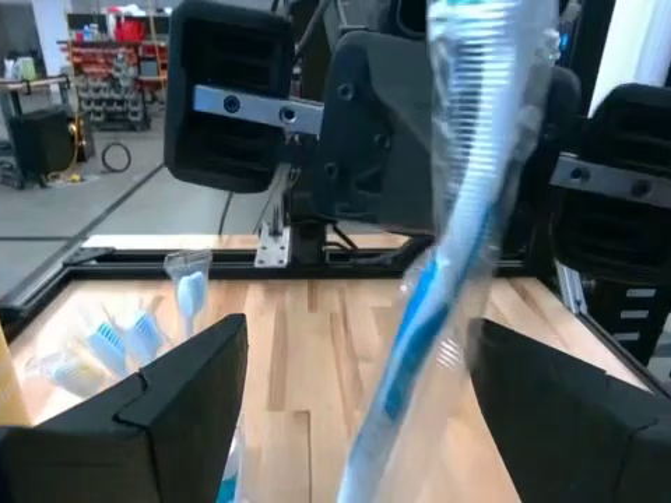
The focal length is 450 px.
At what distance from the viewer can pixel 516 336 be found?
9.3cm

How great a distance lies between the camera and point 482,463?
15.68 inches

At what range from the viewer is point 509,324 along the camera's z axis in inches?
23.29

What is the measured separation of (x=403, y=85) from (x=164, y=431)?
11.6 centimetres

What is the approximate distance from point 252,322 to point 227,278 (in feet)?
0.444

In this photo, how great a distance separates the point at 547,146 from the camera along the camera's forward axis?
0.145 m

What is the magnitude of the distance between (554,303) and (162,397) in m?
0.670

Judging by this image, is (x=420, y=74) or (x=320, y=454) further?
(x=320, y=454)

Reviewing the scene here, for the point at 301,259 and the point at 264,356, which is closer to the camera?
the point at 264,356

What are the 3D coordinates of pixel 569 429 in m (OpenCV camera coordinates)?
(0.036, 0.028, 0.071)

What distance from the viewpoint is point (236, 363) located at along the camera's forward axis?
9.5 cm

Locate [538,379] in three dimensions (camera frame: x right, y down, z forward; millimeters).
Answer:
(34, 22, 78)

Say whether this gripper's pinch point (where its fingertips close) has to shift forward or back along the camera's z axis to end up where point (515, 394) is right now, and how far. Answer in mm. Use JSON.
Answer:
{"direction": "back", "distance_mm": 24}

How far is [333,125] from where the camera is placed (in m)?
0.145

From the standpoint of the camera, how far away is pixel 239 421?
423 millimetres

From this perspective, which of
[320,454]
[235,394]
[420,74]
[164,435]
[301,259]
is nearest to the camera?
[164,435]

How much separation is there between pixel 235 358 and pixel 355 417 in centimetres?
38.2

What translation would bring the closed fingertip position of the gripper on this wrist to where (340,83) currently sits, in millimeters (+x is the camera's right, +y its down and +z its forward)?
(-4, -73, 31)

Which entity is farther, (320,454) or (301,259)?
(301,259)

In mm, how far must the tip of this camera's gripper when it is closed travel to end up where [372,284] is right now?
615

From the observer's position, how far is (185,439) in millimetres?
68

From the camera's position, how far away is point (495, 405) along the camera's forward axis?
9.2 centimetres

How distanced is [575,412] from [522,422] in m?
0.016

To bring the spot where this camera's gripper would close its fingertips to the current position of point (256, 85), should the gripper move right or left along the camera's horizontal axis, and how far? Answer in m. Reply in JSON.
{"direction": "left", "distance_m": 0.033}

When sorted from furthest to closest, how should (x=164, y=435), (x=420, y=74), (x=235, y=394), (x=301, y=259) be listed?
(x=301, y=259) > (x=420, y=74) > (x=235, y=394) > (x=164, y=435)

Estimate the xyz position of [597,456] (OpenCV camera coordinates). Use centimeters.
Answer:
(3.7, 2.9, 6.5)

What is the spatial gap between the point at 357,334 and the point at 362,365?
0.064 metres
